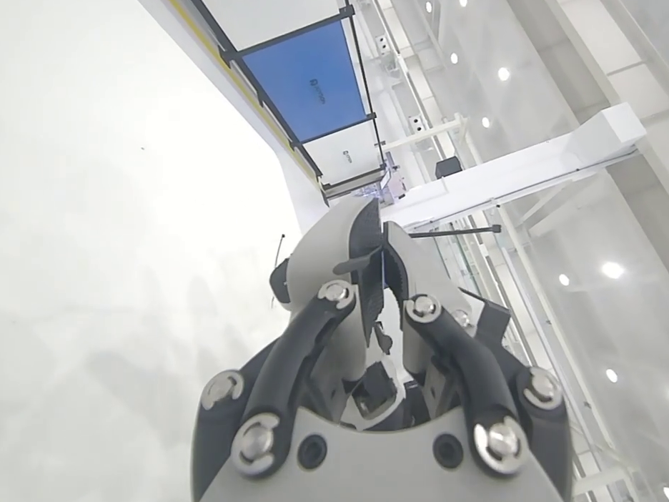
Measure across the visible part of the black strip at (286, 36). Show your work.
True span ~ 73.1 cm
Edge pixels: (238, 57), (353, 9)
Span in pixels = sqrt((353 - 238)**2 + (57 - 9)**2) = 125 px
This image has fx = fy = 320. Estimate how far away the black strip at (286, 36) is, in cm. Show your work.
Depth = focal length * true span / span in pixels = 320 * 73.1 / 125 = 187.1 cm
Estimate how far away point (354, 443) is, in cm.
6.0
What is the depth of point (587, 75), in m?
3.417
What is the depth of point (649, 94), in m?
2.939
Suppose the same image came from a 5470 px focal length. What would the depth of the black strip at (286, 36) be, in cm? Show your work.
Depth = focal length * true span / span in pixels = 5470 * 73.1 / 125 = 3198.9 cm
